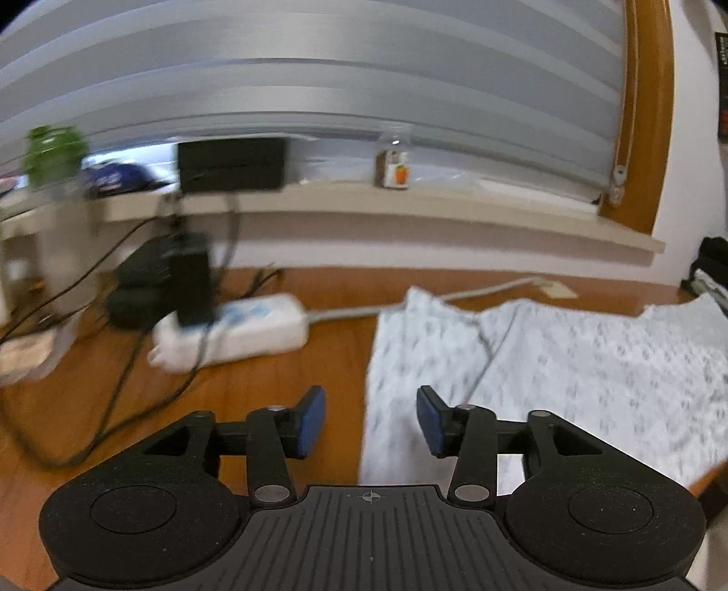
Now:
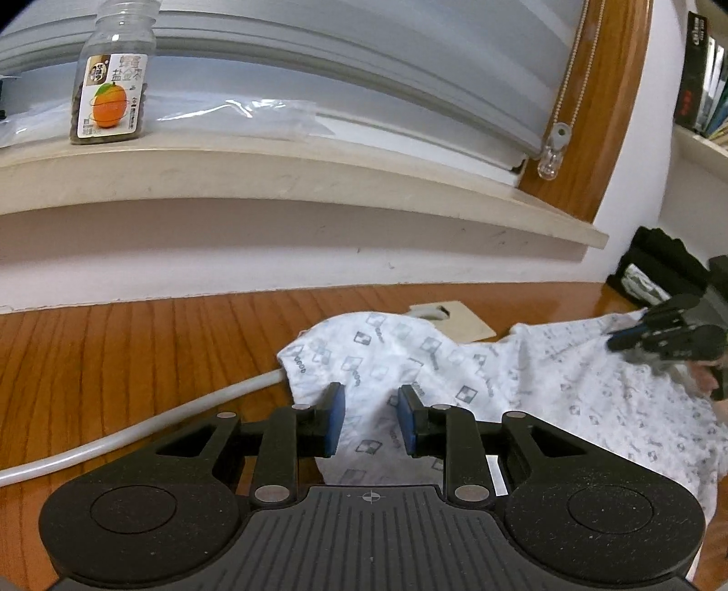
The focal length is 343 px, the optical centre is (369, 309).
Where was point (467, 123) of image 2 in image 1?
[558, 175]
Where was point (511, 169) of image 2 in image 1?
[592, 202]
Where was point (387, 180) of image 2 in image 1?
[517, 213]
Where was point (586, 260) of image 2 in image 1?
[655, 265]
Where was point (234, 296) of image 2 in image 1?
[444, 269]
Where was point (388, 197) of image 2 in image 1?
[517, 221]
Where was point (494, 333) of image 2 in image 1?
[578, 296]
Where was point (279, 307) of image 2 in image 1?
[467, 275]
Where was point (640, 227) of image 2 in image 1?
[705, 238]
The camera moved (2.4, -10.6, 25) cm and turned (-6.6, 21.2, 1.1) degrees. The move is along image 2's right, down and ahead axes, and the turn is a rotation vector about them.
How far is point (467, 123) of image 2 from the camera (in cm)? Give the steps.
Match in image 1: (558, 175)
Lens distortion: too large to triangulate
Estimated depth: about 34.1 cm
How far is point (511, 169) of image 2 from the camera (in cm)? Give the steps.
Match in image 1: (592, 202)
Lens distortion: too large to triangulate
Estimated depth: about 44.2 cm
